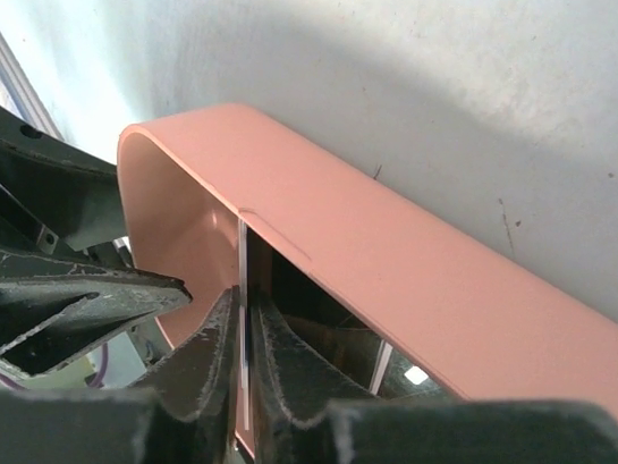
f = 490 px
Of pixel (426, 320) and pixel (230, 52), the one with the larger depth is pixel (230, 52).
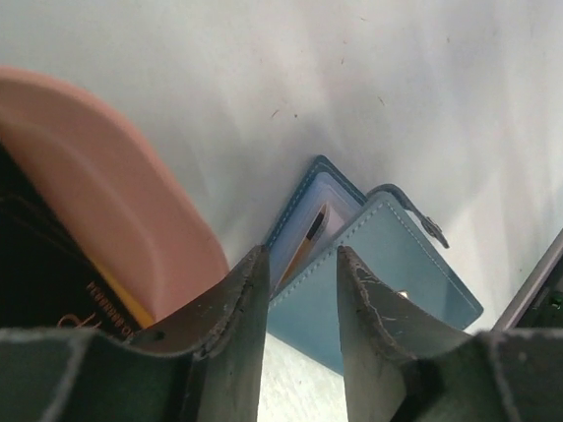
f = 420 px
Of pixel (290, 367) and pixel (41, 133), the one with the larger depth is pixel (290, 367).
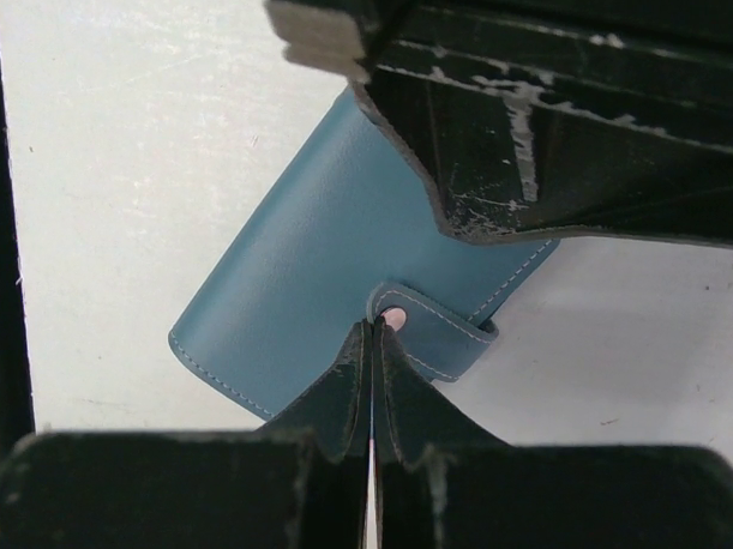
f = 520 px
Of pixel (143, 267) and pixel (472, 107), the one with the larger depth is pixel (143, 267).
